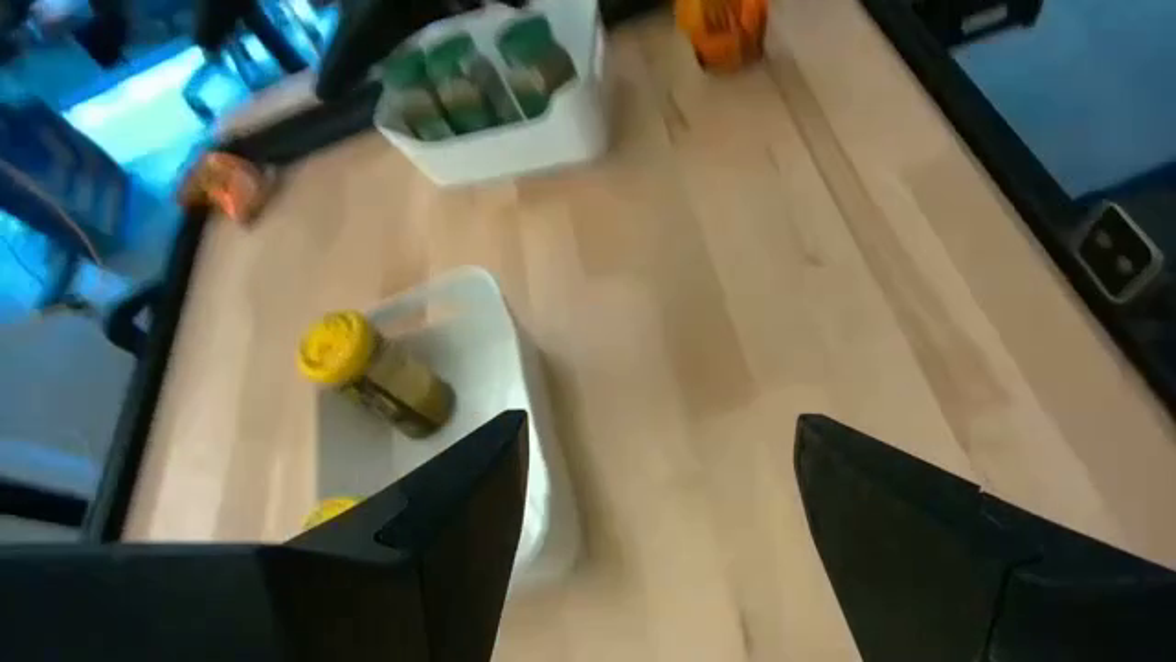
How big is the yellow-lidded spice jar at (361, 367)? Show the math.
True size: about 11.0 cm
Opposite edges: (312, 328), (438, 427)
Size in the image = sqrt((438 - 312)^2 + (427 - 328)^2) = 160 px
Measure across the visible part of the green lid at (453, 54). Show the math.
True size: about 4.0 cm
Opposite edges: (427, 58), (475, 52)
Size in the image = sqrt((475 - 427)^2 + (58 - 52)^2) = 48 px
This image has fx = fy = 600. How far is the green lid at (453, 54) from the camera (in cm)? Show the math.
Distance = focal length * true size / size in the image = 600 * 4.0 / 48 = 50.0 cm
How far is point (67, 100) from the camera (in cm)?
288.0
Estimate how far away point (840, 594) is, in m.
0.089
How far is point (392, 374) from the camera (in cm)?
37.9
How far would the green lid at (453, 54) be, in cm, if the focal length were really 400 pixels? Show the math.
Distance = focal length * true size / size in the image = 400 * 4.0 / 48 = 33.3 cm
